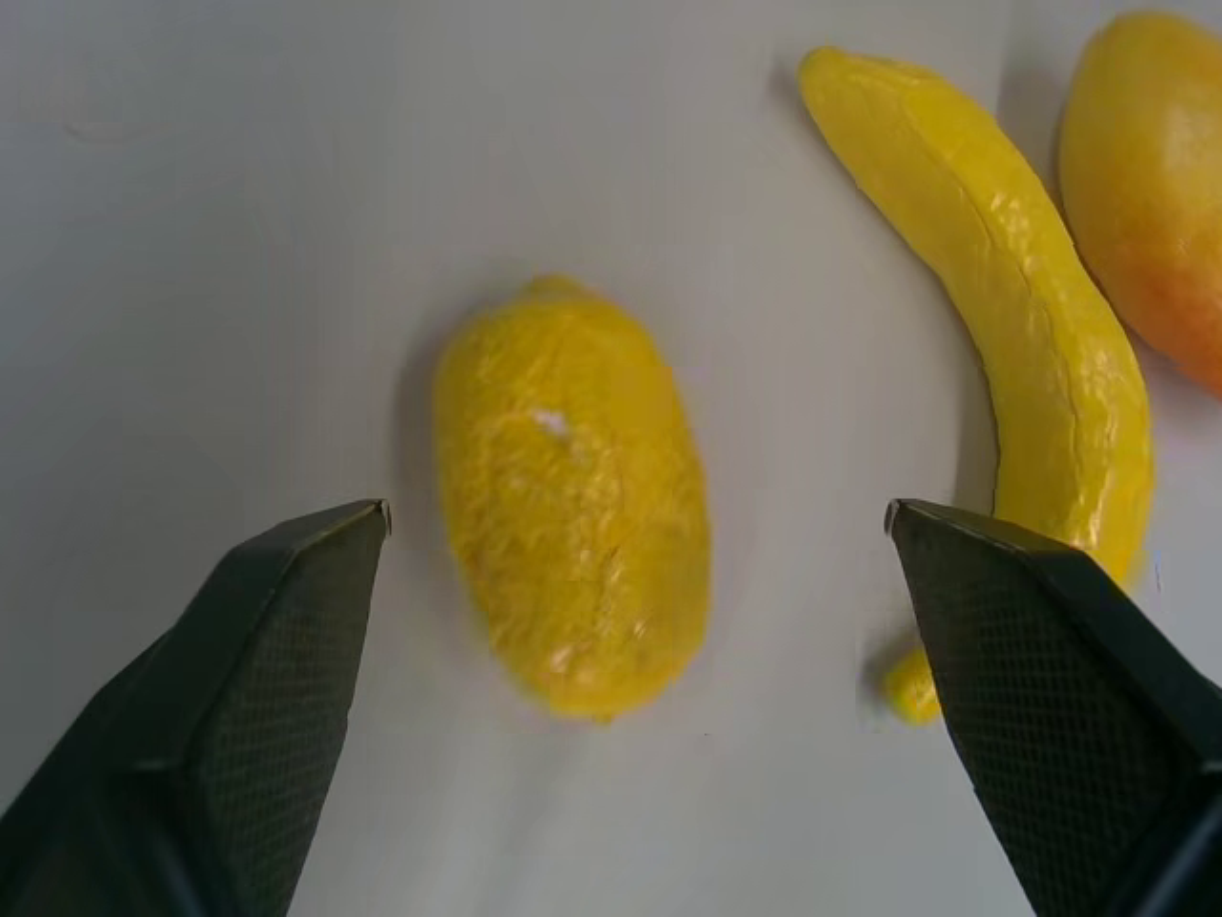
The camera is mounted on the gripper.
For the long yellow banana, the stationary target, which direction must the lemon be moved horizontally in the image?
=> Right
With the lemon as the fixed target, is the long yellow banana moved down or up in the image?
=> Down
For grasp planning: is the width of the lemon less than 9.9 cm? True or false?
=> True
In comparison to the lemon, how is the long yellow banana placed relative to the camera: farther or closer?
=> Farther
